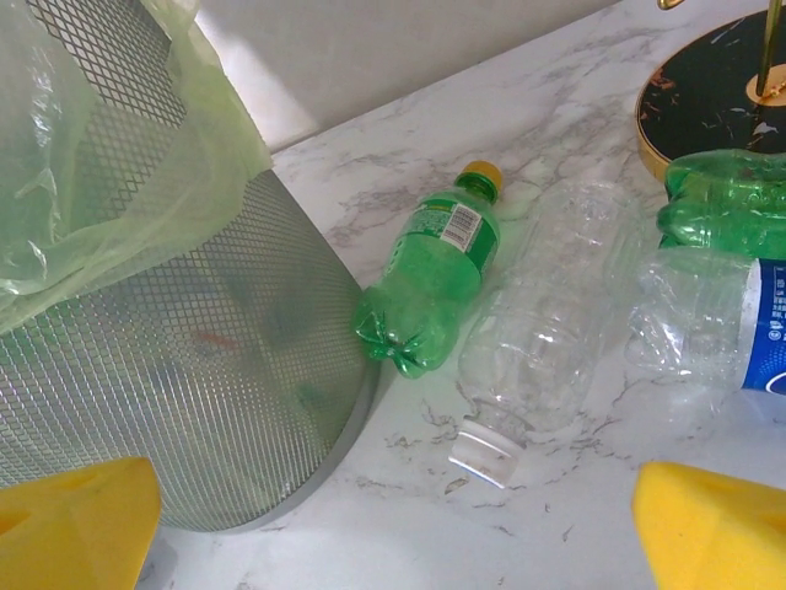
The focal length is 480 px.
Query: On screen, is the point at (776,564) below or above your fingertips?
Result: Below
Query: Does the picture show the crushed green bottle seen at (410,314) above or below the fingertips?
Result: Above
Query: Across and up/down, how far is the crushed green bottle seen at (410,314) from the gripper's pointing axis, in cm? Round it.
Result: 1 cm to the right, 5 cm down
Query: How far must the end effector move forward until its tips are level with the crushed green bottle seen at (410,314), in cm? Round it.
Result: Approx. 17 cm
